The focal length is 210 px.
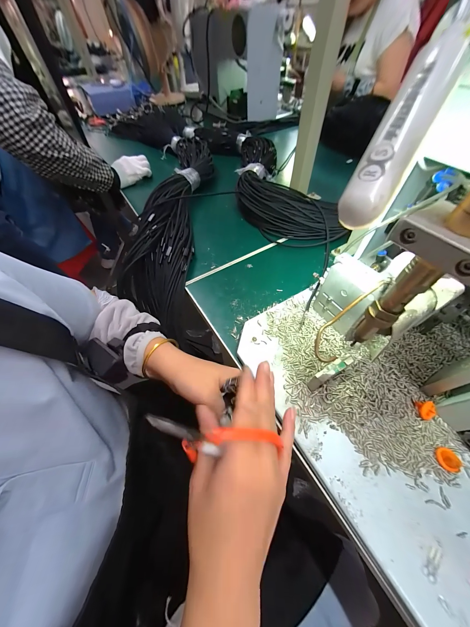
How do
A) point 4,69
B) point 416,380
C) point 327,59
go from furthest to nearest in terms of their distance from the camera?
point 4,69
point 327,59
point 416,380

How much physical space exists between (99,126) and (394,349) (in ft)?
4.395

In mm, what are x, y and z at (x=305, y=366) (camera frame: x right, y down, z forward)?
(89, 67, 269)

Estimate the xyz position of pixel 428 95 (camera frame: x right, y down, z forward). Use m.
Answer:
(0.091, -0.103, 0.101)

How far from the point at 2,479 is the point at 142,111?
4.129ft

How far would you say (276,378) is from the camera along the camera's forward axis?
26.6 centimetres

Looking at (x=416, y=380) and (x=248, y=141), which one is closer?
(x=416, y=380)

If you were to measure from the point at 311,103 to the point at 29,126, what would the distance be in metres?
0.475

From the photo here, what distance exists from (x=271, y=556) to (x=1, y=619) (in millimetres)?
347

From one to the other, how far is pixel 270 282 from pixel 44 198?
1.376 meters

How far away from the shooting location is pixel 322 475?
0.691ft

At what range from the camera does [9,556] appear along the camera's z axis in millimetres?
132

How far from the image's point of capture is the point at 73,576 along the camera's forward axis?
0.475 ft

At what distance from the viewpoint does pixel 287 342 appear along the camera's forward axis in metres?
0.292

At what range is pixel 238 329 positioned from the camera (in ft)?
1.054

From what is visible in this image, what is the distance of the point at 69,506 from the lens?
0.543 feet

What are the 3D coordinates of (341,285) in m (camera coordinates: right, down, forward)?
(0.127, -0.033, 0.254)

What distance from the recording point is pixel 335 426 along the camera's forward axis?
0.765 feet

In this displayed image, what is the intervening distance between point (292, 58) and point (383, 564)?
4.904 ft

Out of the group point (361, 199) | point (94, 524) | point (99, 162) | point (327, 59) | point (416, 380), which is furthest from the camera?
point (99, 162)

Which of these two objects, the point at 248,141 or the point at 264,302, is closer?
the point at 264,302

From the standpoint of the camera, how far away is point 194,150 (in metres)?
0.630

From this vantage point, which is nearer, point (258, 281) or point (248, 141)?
point (258, 281)
